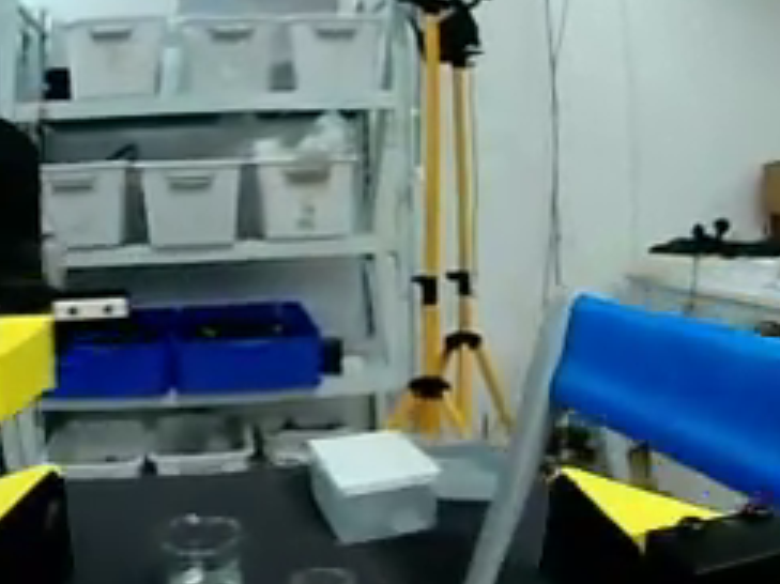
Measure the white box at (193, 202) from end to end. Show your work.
True size ≈ 25.1 cm
Endpoints: (146, 202), (239, 202)
Size in the image = 239 − 146 = 93 px
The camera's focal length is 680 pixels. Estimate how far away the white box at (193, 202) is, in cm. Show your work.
Depth = focal length × true size ÷ size in the image = 680 × 25.1 ÷ 93 = 183.5 cm
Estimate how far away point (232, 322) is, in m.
2.297
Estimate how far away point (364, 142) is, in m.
2.374
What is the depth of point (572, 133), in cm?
266.1
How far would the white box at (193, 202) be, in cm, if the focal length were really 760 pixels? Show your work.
Depth = focal length × true size ÷ size in the image = 760 × 25.1 ÷ 93 = 205.1 cm
